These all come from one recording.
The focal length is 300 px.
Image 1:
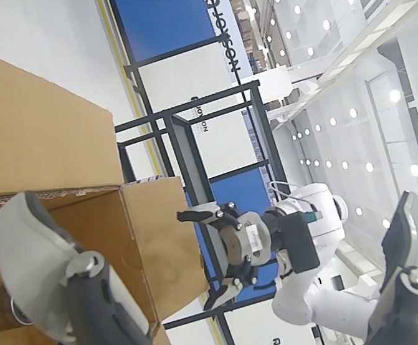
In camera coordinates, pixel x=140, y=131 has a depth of 3.13 m.
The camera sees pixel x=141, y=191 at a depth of 0.52 m.
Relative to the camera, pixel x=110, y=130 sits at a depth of 0.48 m.
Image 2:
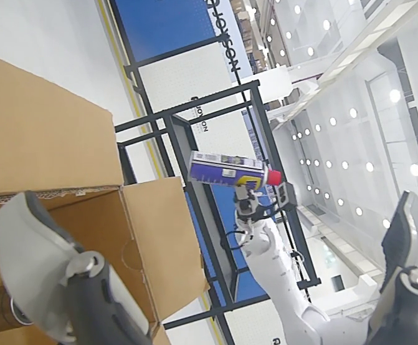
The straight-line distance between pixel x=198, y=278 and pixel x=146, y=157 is 2.59 m.
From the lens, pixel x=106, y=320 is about 0.08 m away.
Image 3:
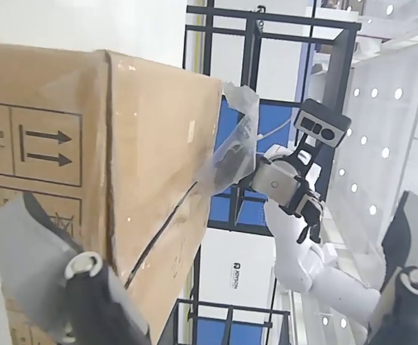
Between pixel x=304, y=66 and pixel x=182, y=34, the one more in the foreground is pixel x=182, y=34.
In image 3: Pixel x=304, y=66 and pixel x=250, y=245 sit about 2.06 m from each other.
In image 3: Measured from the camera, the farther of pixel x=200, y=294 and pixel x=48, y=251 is pixel x=200, y=294.
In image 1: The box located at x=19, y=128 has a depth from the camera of 0.29 m.
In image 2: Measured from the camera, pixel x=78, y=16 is 2.55 m away.
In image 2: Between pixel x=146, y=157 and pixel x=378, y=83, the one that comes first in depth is pixel x=146, y=157.
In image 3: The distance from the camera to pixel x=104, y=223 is 0.15 m.
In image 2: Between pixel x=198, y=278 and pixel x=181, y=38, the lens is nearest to pixel x=198, y=278.
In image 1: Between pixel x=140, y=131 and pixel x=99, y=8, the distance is 1.23 m.
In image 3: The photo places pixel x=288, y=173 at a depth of 0.39 m.
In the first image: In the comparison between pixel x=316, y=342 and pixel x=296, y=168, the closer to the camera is pixel x=316, y=342.
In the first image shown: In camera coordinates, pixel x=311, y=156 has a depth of 6.90 m.
